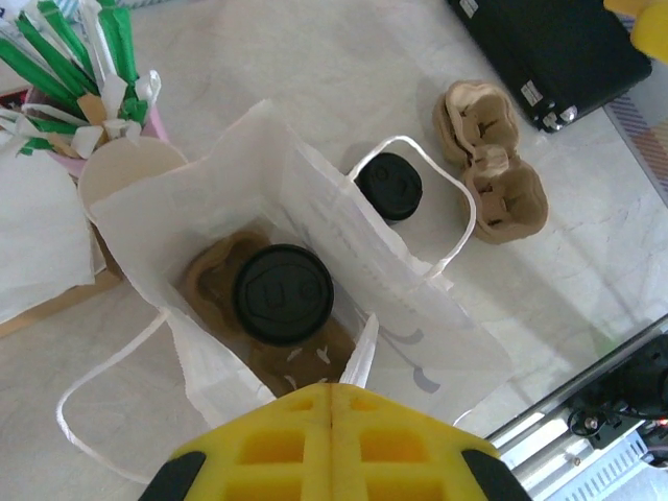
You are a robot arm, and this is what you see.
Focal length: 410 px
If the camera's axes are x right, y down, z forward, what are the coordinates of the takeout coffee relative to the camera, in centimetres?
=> (-3.8, 3.5, 34.6)
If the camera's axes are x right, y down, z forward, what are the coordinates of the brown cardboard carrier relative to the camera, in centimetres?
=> (-12.1, 2.4, 43.8)
